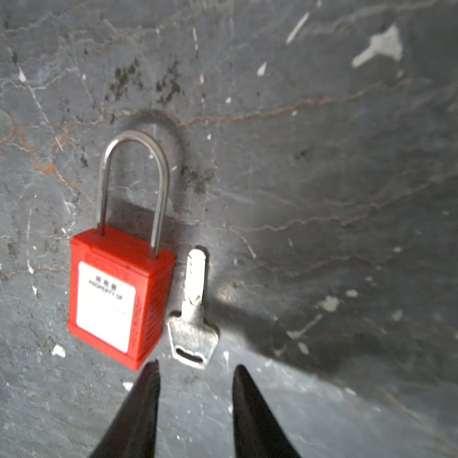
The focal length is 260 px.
<question>Would pulling the red padlock at column 118, row 302 toward the silver key at column 193, row 317 mean dragging it to the right in the image?</question>
<answer>yes</answer>
<question>To start with the rightmost of the two items in the image, which should the arm pick up, the red padlock at column 118, row 302 or the silver key at column 193, row 317?</question>
<answer>the silver key</answer>
